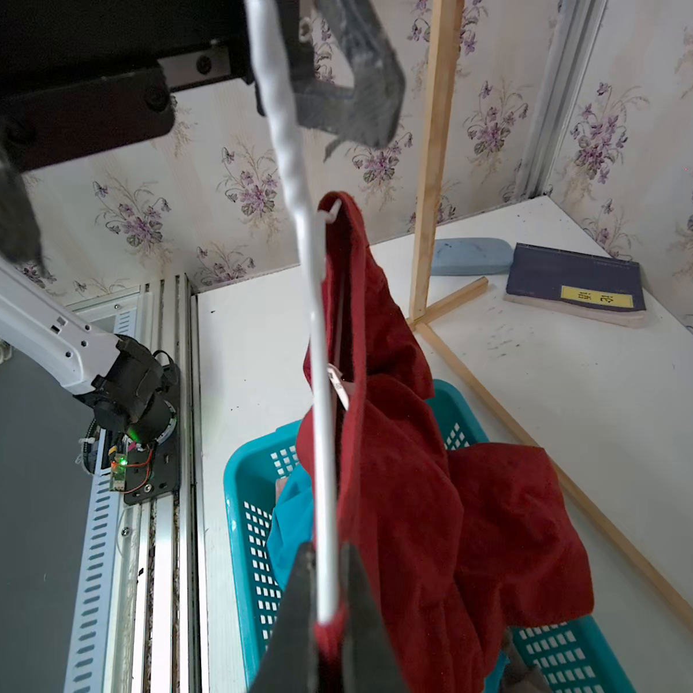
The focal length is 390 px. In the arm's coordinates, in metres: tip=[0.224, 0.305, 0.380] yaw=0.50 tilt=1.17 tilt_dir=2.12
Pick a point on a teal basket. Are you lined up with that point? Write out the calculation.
Teal basket: at (569, 648)
Where the gripper would land if lowered straight down: (327, 566)
Gap right in the picture ≈ 0.159 m
Gap up in the picture ≈ 0.008 m, ignoring height (the point only appears below the landing spot because of the viewpoint)
Picture right, in the arm's axes = (cos(yaw), sin(yaw)) = (cos(0.50), sin(0.50)) = (0.878, 0.479)
Picture up, in the arm's axes = (-sin(yaw), cos(yaw)) = (-0.479, 0.878)
Move = gap right × picture right + gap up × picture up = 0.159 × (0.878, 0.479) + 0.008 × (-0.479, 0.878) = (0.136, 0.083) m
Target = tip + move = (0.224, 0.305) + (0.136, 0.083) = (0.360, 0.388) m
Length of the move = √(0.136² + 0.083²) = 0.159 m
Lined up (within 0.02 m)? 0.159 ≥ 0.02, so no
